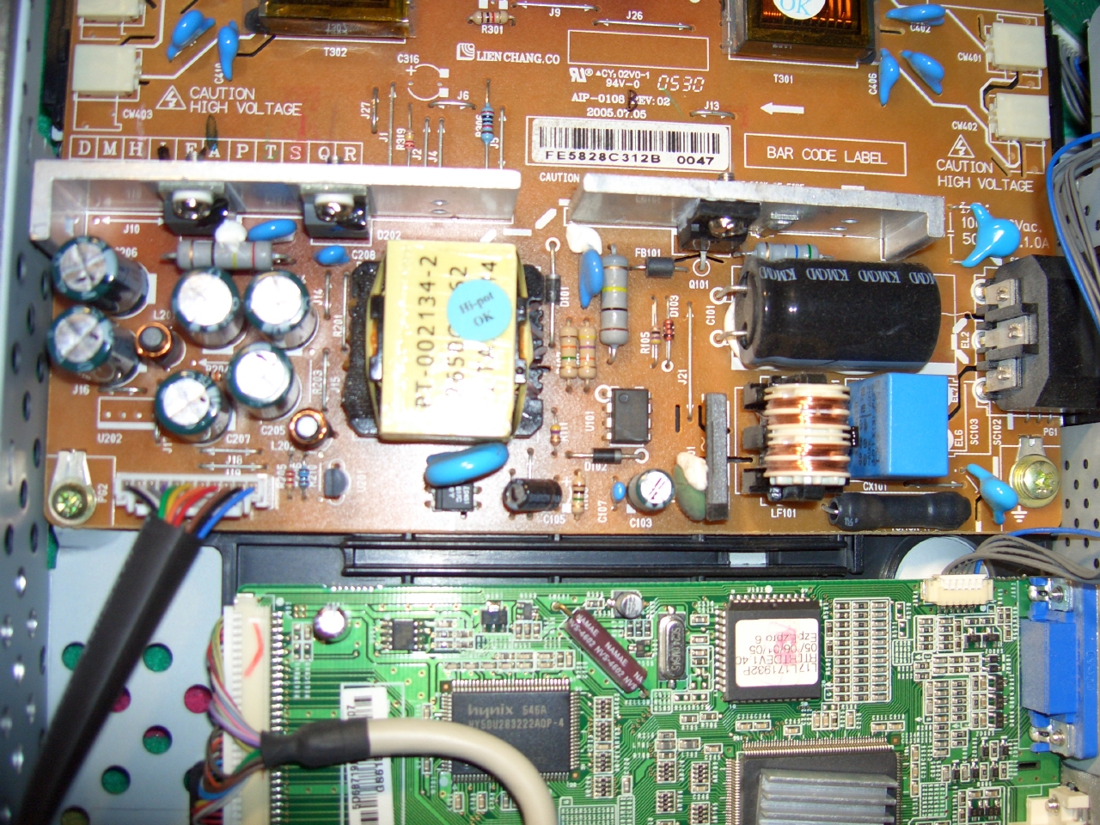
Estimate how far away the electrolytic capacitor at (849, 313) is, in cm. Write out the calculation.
Edge pixels: (735, 311), (940, 318)
True size ≈ 3.4 cm
Apparent size = √((940 − 735)² + (318 − 311)²) = 205 px
Focal length ≈ 1240 px
Distance = focal length × true size ÷ apparent size = 1240 × 3.4 ÷ 205 = 20.6 cm
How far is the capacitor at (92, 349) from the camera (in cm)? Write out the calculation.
Edge pixels: (47, 344), (134, 344)
True size ≈ 1.4 cm
Apparent size = 134 − 47 = 87 px
Distance = focal length × true size ÷ apparent size = 1240 × 1.4 ÷ 87 = 20.0 cm
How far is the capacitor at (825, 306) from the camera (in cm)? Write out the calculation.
Edge pixels: (734, 311), (940, 319)
True size ≈ 3.4 cm
Apparent size = √((940 − 734)² + (319 − 311)²) = 206 px
Distance = focal length × true size ÷ apparent size = 1240 × 3.4 ÷ 206 = 20.5 cm
